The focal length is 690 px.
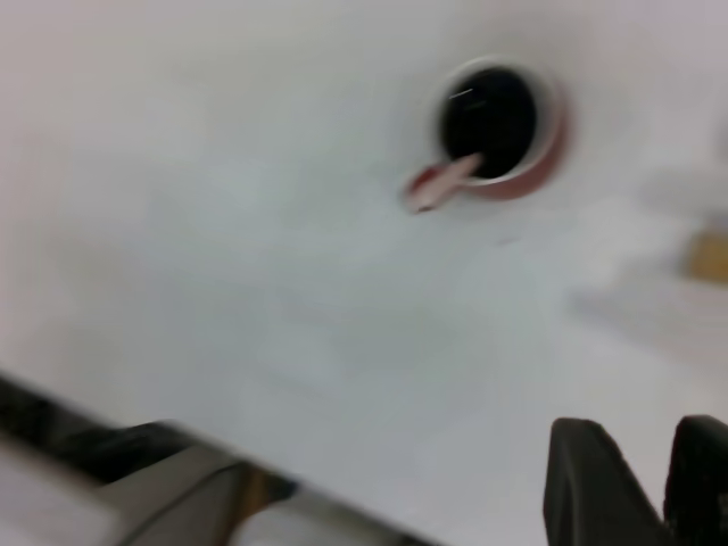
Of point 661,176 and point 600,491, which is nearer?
point 600,491

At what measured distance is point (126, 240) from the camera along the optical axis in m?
0.663

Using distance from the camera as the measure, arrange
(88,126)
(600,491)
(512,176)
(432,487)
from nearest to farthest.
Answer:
(600,491) → (512,176) → (432,487) → (88,126)

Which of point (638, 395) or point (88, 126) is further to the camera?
point (88, 126)

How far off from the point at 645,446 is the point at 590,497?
462 mm

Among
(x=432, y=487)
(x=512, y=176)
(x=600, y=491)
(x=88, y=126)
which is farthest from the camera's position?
(x=88, y=126)

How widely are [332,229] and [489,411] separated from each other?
19.9 centimetres

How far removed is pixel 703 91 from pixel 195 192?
42.2 centimetres

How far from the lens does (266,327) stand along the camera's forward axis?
24.20 inches

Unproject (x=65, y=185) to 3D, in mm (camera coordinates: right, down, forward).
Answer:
(-288, -92, 687)

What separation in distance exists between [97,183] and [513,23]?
0.409m

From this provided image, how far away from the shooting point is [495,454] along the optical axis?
54.9cm

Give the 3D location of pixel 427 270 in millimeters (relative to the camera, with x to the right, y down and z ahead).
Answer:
(57, -7, 566)

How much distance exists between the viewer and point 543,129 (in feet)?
1.483

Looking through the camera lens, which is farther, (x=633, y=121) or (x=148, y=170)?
(x=148, y=170)

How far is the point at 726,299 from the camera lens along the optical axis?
1.611 feet

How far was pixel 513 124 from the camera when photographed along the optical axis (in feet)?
1.562

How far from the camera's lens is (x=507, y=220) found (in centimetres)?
54.3

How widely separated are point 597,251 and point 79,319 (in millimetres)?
486

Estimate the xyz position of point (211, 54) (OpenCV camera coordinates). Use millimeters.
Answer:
(-132, -203, 627)

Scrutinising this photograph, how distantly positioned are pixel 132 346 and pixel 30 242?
0.519 ft

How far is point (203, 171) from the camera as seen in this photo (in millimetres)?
634

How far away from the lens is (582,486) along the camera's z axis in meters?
0.098
